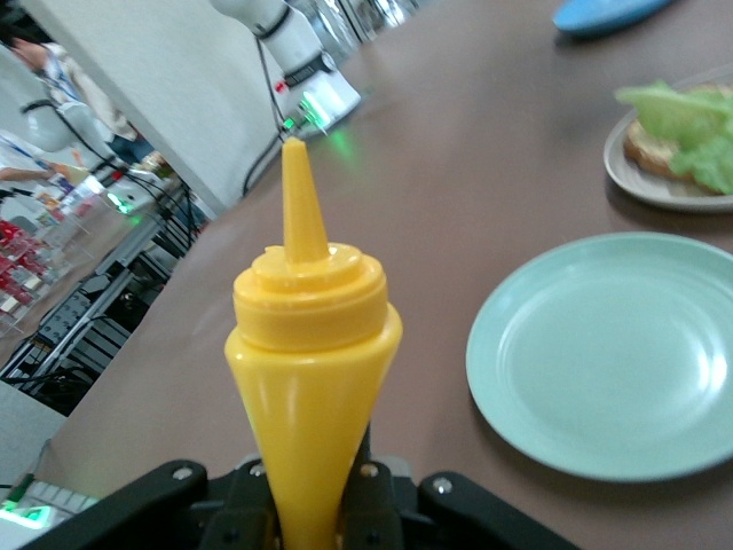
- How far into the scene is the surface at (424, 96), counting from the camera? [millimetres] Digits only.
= 891
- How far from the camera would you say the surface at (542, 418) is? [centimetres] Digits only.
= 30.3
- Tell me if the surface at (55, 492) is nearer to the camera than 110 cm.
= yes
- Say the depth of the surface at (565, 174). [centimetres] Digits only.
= 49.3
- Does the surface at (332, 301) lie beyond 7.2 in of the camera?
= no
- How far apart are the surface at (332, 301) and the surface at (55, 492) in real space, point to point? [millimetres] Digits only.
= 670
